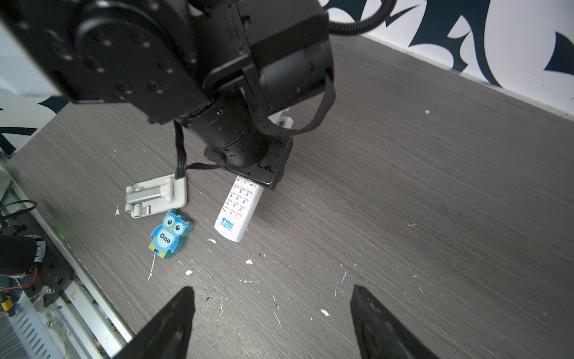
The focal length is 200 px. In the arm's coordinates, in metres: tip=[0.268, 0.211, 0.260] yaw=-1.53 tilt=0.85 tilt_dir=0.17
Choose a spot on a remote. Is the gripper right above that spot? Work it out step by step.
Remote: at (244, 196)
Spot straight below the gripper: (294, 275)
Gap right in the picture ≈ -0.056 m
Gap up in the picture ≈ 0.092 m
Picture right, in the arm's axes = (cos(yaw), sin(yaw)) = (cos(-1.53), sin(-1.53)) = (0.041, -0.999)
Picture up, in the arm's axes = (-sin(yaw), cos(yaw)) = (0.999, 0.041)
Move = gap right · picture right + gap up · picture up = -0.056 · (0.041, -0.999) + 0.092 · (0.999, 0.041) = (0.090, 0.060) m
New position = tip + move = (0.268, 0.211) + (0.090, 0.060) = (0.358, 0.271) m
Length of the move = √(0.090² + 0.060²) = 0.108 m
Lined up (within 0.02 m)? 0.108 ≥ 0.02, so no
